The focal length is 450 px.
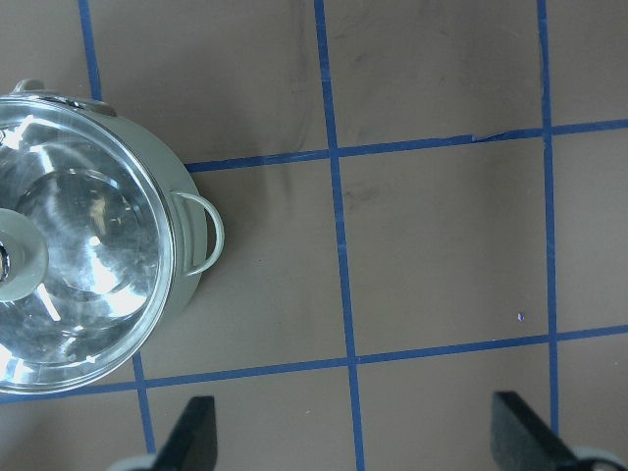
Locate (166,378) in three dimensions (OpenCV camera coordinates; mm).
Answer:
(-176, 167, 518)

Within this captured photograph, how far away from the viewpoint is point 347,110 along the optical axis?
0.485 metres

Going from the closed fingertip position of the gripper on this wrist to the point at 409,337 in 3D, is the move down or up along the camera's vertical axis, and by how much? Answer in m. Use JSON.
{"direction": "down", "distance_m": 0.060}

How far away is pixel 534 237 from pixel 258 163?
0.319 m

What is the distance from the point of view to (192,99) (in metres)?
0.477

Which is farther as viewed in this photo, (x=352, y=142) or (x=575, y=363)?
(x=575, y=363)

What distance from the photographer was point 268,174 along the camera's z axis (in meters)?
0.491

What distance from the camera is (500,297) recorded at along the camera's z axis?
20.43 inches

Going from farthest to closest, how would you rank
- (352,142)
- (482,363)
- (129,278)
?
(482,363), (352,142), (129,278)

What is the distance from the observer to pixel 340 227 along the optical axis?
0.502m

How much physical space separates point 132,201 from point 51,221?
8.2 cm

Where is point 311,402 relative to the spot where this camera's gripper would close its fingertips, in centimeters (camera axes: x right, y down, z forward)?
(-2.1, 13.8, 36.9)

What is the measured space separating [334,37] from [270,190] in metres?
0.174

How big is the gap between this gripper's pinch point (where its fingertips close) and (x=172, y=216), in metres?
0.252

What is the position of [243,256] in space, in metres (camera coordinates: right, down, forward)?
(-0.084, 0.027, 0.502)

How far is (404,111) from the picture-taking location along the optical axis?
48.7 cm

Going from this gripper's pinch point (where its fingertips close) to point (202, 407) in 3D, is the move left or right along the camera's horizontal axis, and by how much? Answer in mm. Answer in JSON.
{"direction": "left", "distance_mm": 45}

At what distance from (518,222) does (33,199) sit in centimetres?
50.6

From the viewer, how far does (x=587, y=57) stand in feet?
1.592

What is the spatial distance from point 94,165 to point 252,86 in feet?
0.576

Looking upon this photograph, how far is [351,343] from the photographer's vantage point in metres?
0.521

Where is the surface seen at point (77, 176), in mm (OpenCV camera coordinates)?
(-236, -55, 439)

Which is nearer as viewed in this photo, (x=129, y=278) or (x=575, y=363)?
(x=129, y=278)

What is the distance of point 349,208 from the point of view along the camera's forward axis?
499 mm

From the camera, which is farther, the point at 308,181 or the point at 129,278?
the point at 308,181

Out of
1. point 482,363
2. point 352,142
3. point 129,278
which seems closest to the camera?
point 129,278
